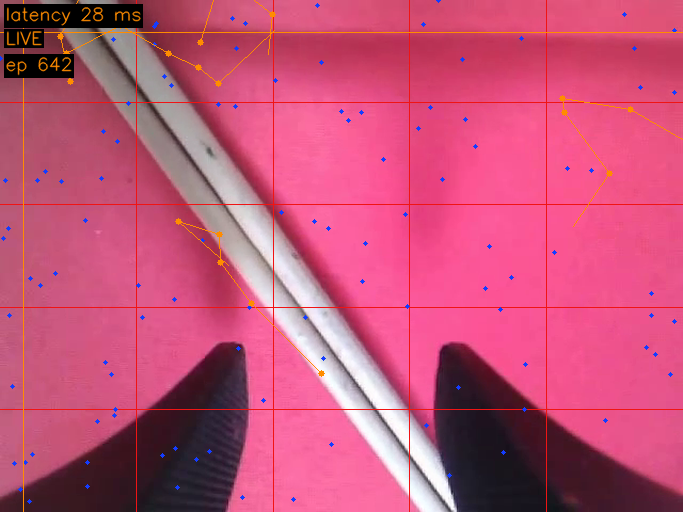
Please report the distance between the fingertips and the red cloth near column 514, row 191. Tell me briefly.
Roughly 0.062 metres.
